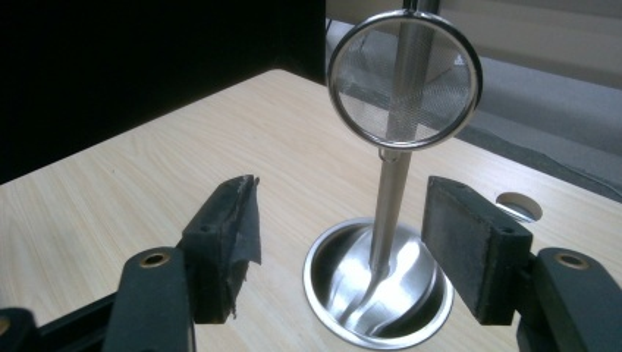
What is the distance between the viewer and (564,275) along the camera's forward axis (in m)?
0.060

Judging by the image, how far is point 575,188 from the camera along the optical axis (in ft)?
1.316

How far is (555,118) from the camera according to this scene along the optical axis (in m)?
1.666

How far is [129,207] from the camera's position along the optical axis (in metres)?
0.410

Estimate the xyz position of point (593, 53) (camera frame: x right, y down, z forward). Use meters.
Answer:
(1.083, -0.468, 1.214)

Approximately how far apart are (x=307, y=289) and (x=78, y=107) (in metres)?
0.742

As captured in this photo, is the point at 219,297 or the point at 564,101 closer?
the point at 219,297

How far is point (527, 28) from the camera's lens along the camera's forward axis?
1.313 meters

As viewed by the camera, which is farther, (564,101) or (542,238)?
(564,101)

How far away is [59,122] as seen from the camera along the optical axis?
0.716 m

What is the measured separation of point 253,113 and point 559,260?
0.542 m

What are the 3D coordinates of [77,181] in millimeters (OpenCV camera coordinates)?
(-335, 8, 454)

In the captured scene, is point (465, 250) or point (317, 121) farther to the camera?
point (317, 121)

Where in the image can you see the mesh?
(404,79)

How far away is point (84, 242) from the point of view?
0.371 meters

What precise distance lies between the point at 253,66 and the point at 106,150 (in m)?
0.763

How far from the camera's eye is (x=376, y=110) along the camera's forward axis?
0.595 ft

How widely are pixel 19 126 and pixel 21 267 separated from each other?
0.467m
